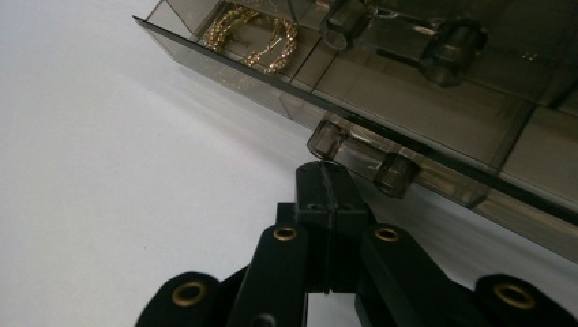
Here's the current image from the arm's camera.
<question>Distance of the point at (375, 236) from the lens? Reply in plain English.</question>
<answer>Maybe 0.066 m.</answer>
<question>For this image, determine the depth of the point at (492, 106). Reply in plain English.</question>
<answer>The point at (492, 106) sits about 0.103 m away.</answer>
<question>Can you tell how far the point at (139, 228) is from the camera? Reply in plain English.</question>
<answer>The camera is 0.132 m from the point at (139, 228).</answer>
